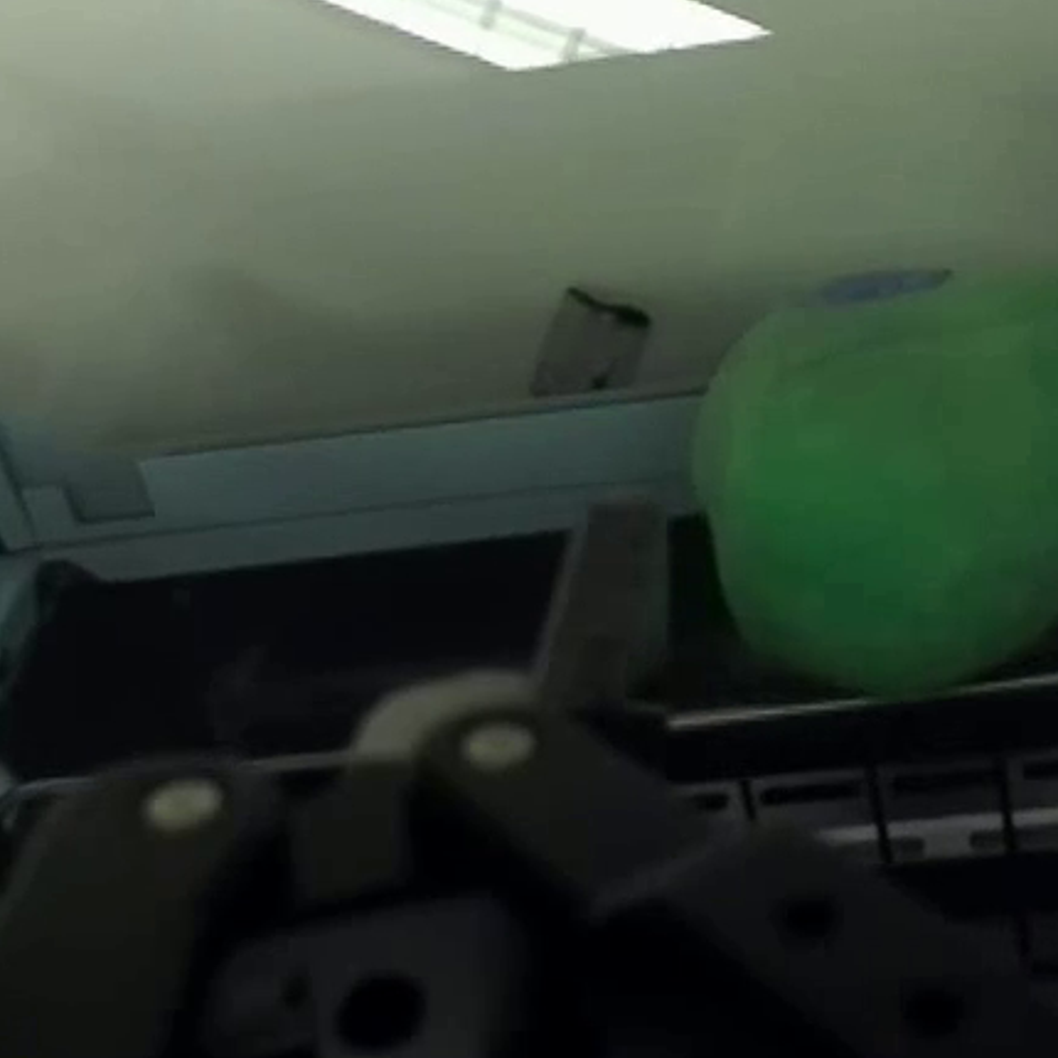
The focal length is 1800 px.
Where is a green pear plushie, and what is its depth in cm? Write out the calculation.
Position in the image: (933, 488)
Endpoints: (938, 272), (1020, 655)
Apparent size = √((1020 − 938)² + (655 − 272)²) = 392 px
Physical size ≈ 5.9 cm
Depth = focal length × physical size / apparent size = 1800 × 5.9 / 392 = 27.1 cm
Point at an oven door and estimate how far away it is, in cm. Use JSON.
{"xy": [389, 227], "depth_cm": 34.4}
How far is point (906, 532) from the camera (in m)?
0.26
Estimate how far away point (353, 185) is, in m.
0.34
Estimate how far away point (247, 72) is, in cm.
32.8
